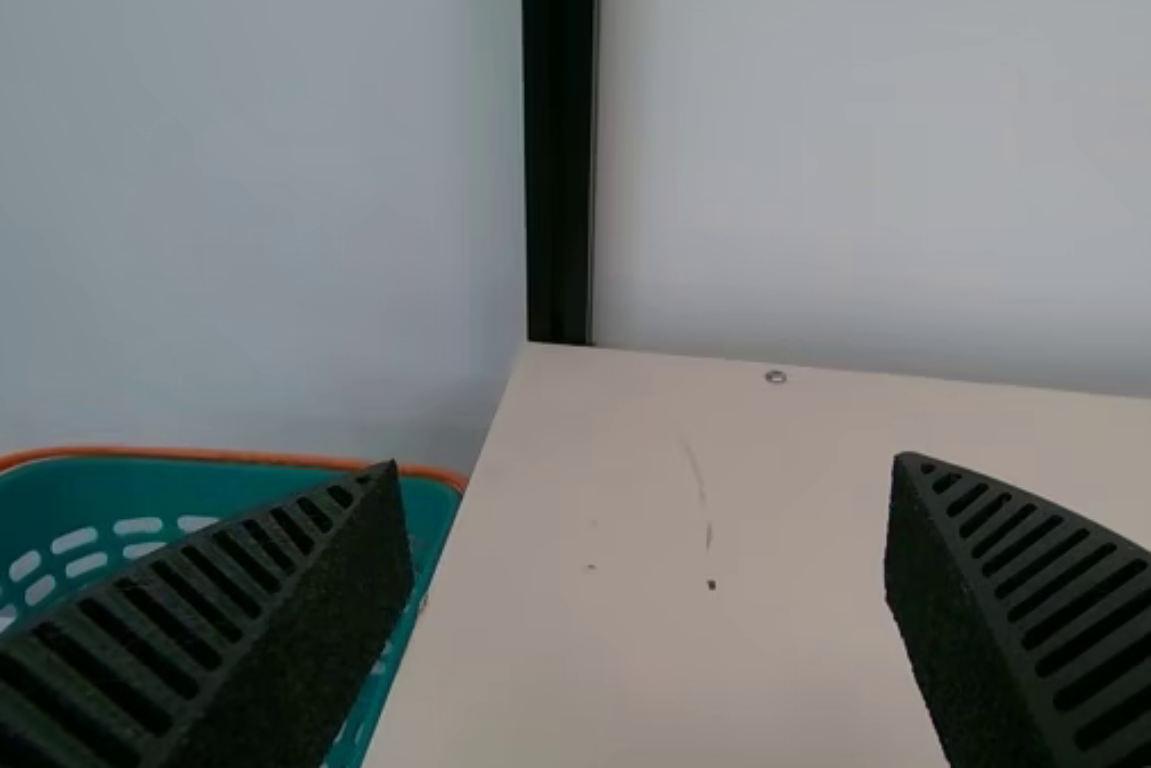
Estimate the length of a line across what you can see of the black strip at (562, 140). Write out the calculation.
Real size ~ 3.8 cm
Edge pixels: (525, 140), (593, 140)
Size in the image = 593 - 525 = 68 px
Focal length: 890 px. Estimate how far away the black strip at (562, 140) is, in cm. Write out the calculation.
Depth = focal length * real size / size in the image = 890 * 3.8 / 68 = 49.7 cm
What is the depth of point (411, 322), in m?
0.611
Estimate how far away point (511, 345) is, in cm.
62.0
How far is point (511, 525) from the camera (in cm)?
43.1
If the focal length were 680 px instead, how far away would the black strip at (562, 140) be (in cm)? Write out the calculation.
Depth = focal length * real size / size in the image = 680 * 3.8 / 68 = 38.0 cm
